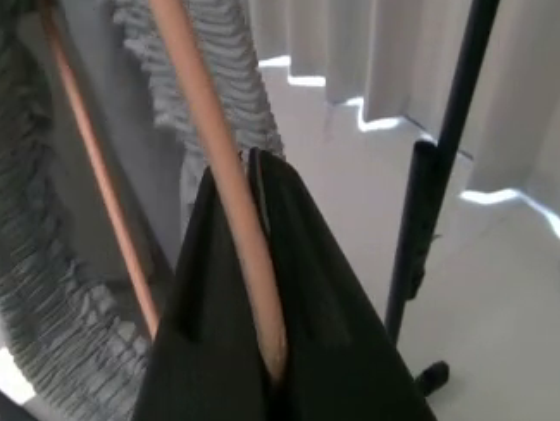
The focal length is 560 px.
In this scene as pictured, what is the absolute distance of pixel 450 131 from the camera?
0.591m

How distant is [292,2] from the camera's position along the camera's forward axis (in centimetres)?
167.7

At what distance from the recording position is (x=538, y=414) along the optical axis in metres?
1.123

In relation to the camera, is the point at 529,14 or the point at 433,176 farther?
the point at 529,14

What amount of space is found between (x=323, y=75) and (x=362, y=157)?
35.1 centimetres

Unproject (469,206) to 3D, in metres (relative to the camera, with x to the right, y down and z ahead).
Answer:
(0.462, -0.013, 1.460)

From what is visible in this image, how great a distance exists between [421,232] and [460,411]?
1.898ft

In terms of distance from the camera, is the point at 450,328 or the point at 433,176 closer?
the point at 433,176

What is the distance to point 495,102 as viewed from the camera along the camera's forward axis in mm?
1322

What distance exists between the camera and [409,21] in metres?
1.443

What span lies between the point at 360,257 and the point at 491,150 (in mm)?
404

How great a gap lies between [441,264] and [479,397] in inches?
12.27

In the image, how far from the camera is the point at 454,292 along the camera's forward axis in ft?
4.265

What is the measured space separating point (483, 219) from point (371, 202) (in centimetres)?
26.5

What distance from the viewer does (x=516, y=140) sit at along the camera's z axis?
136.5cm

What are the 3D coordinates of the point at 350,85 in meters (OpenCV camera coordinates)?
(0.205, -0.375, 1.697)

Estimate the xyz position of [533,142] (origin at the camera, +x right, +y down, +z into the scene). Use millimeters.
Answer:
(574, -158, 1360)

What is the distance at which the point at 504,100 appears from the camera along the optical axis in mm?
1310

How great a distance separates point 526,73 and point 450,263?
1.460ft

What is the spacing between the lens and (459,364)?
1.188 m
